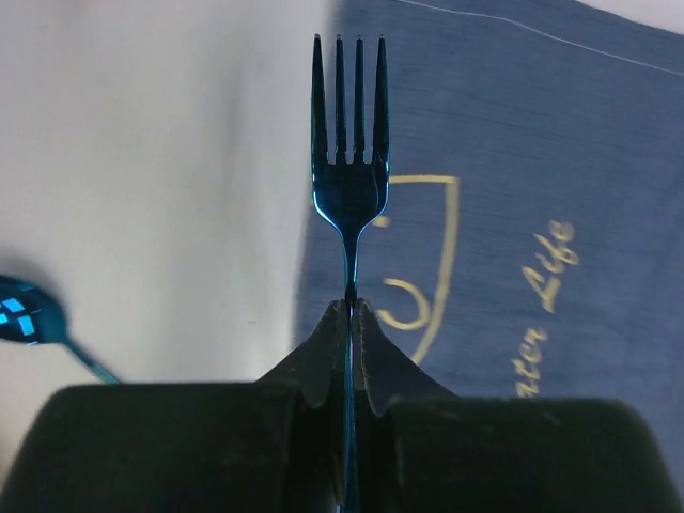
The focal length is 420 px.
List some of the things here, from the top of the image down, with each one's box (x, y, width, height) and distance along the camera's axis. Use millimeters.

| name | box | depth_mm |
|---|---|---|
| dark blue cloth | [299, 0, 385, 492] | 263 |
| blue metal spoon | [0, 275, 120, 109] | 229 |

